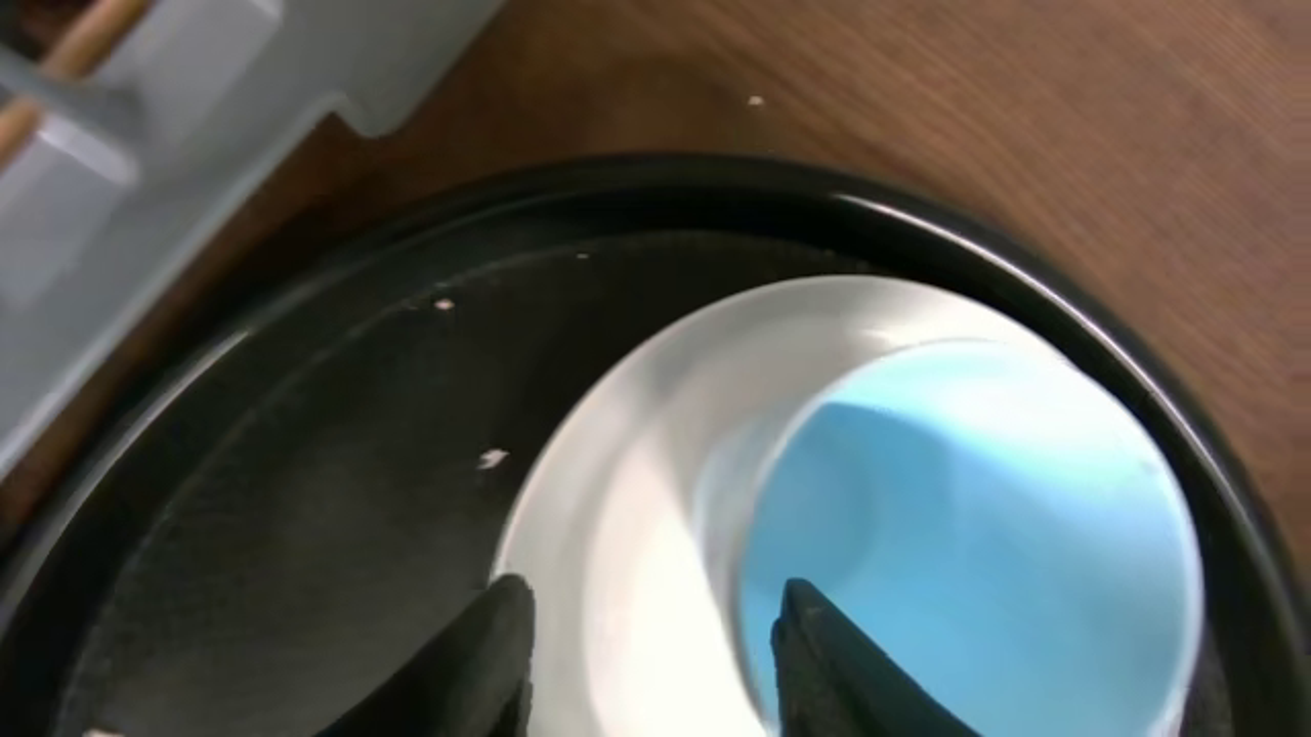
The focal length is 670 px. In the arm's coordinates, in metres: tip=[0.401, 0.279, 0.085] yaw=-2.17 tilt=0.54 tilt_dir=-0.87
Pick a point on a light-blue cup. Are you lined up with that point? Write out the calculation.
Light-blue cup: at (945, 570)
Where the gripper would land: (601, 525)
Error right in the picture ≈ 0.070 m
Error up in the picture ≈ -0.004 m
Picture right, in the arm's axes = (cos(yaw), sin(yaw)) = (cos(-2.17), sin(-2.17)) = (-0.564, -0.826)
Picture up, in the arm's axes = (-sin(yaw), cos(yaw)) = (0.826, -0.564)
Move = error right × picture right + error up × picture up = 0.070 × (-0.564, -0.826) + (-0.004) × (0.826, -0.564) = (-0.043, -0.056) m
New position = tip + move = (0.401, 0.279) + (-0.043, -0.056) = (0.358, 0.223) m
Length of the move = √((-0.043)² + (-0.056)²) = 0.071 m
Lined up (within 0.02 m)? 0.071 ≥ 0.02, so no
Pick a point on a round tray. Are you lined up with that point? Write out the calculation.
Round tray: at (257, 549)
Where the gripper would land: (601, 525)
Error right in the picture ≈ -0.088 m
Error up in the picture ≈ -0.006 m
Picture right, in the arm's axes = (cos(yaw), sin(yaw)) = (cos(-2.17), sin(-2.17)) = (-0.564, -0.826)
Picture up, in the arm's axes = (-sin(yaw), cos(yaw)) = (0.826, -0.564)
Move = error right × picture right + error up × picture up = -0.088 × (-0.564, -0.826) + (-0.006) × (0.826, -0.564) = (0.045, 0.076) m
New position = tip + move = (0.401, 0.279) + (0.045, 0.076) = (0.446, 0.355) m
Length of the move = √(0.045² + 0.076²) = 0.088 m
Lined up (within 0.02 m)? 0.088 ≥ 0.02, so no
